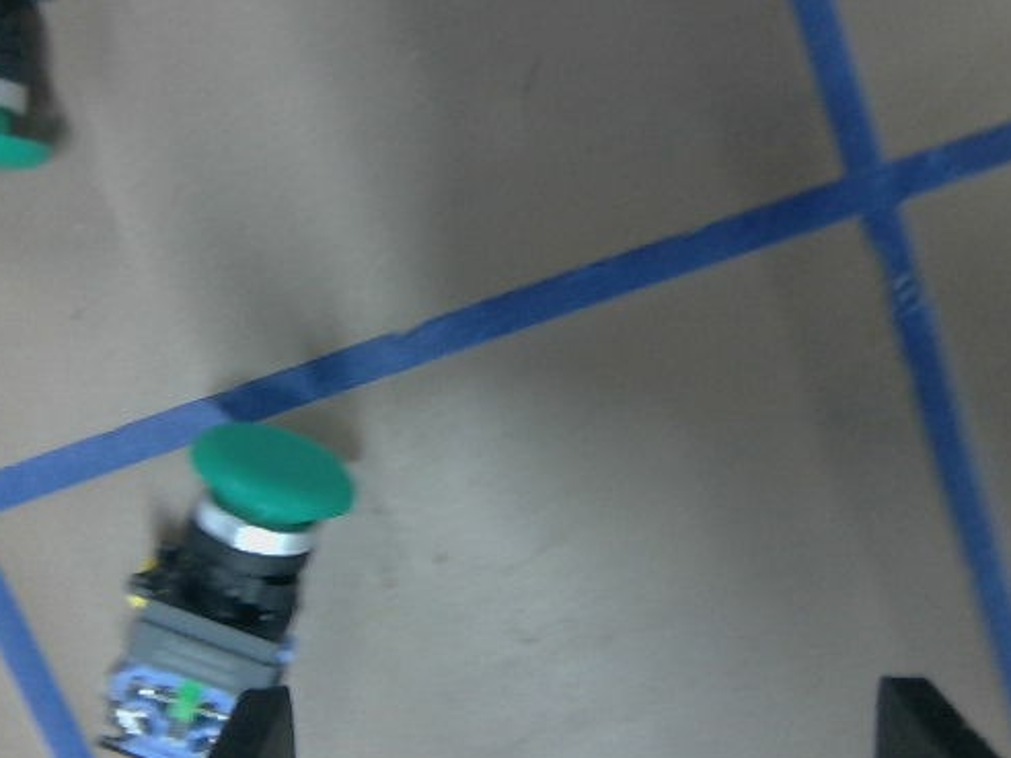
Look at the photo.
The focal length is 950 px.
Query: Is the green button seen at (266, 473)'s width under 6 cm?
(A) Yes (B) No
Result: (A)
